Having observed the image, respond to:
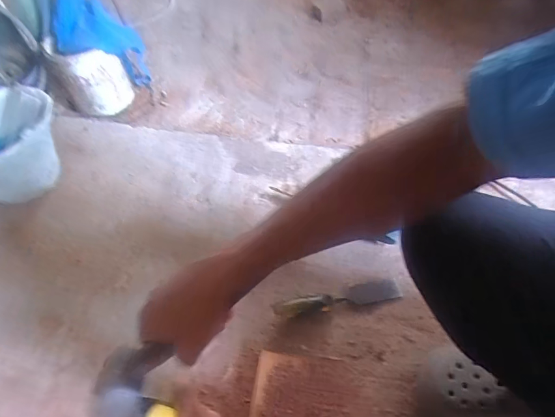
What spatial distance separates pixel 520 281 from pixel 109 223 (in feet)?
2.510

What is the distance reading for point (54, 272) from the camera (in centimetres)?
74.6

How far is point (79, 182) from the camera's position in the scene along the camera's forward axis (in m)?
0.887

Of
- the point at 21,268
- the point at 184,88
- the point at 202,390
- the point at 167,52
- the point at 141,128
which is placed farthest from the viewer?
the point at 167,52

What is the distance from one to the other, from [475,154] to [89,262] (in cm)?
73.3

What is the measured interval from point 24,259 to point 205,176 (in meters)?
0.413

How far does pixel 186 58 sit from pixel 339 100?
0.552 m

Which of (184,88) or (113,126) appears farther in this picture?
(184,88)

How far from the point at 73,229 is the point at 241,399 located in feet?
1.673

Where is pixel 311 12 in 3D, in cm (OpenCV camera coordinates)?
(12.9, -75.4, 143.3)

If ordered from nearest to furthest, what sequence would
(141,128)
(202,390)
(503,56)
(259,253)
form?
(503,56), (259,253), (202,390), (141,128)

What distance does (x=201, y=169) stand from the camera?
0.912 meters

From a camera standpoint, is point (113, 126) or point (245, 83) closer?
point (113, 126)

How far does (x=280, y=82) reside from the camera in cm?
117.0

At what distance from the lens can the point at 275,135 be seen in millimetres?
1022

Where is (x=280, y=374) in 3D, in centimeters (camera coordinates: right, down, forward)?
(0.5, 26.6, 59.5)

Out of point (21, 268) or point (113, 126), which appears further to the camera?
point (113, 126)

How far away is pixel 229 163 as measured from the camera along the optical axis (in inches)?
36.24

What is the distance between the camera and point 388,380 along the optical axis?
2.022 ft

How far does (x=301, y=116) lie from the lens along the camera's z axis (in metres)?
1.067

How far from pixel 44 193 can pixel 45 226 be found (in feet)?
0.299

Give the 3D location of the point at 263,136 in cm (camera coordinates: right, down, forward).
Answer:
(-3.8, -19.5, 101.3)

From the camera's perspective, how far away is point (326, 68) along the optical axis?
1.224 meters
